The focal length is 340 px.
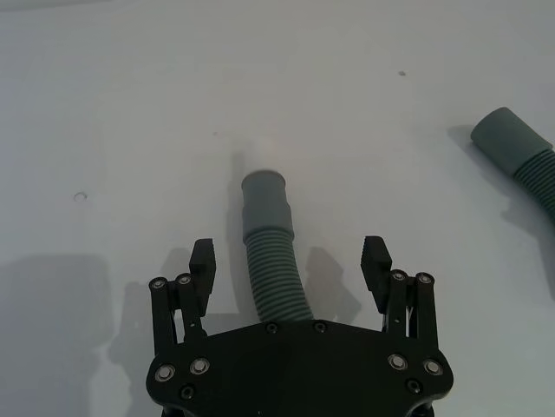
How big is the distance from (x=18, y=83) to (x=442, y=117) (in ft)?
1.036

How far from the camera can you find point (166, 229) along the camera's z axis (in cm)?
19.9

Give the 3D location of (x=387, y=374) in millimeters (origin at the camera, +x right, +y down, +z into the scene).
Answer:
(30, 46, 94)

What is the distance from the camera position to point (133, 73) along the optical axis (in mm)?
262

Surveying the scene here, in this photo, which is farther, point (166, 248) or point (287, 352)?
point (166, 248)

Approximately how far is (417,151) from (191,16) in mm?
223

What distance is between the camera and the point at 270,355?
98mm

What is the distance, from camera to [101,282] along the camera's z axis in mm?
182

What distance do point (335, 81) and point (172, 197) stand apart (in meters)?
0.151

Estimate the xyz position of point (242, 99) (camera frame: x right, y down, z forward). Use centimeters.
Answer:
(-2.5, -8.1, 25.0)

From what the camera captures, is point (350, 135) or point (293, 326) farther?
point (350, 135)

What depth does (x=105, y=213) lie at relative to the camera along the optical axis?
203 millimetres

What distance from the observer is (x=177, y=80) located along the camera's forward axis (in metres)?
0.259

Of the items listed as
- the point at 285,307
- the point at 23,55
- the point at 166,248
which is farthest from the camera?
the point at 23,55

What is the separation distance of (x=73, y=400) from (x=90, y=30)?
278 millimetres

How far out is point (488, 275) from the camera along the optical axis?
192mm

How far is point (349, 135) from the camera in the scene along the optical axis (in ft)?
0.779

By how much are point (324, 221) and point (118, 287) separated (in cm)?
12.0

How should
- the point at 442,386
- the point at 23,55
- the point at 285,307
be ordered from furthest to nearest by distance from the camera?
the point at 23,55, the point at 285,307, the point at 442,386

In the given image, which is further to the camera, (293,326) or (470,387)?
(470,387)

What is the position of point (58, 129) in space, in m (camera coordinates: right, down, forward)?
(-0.150, -0.055, 0.233)

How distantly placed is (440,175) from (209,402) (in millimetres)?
199

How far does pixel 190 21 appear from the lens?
29.3 cm
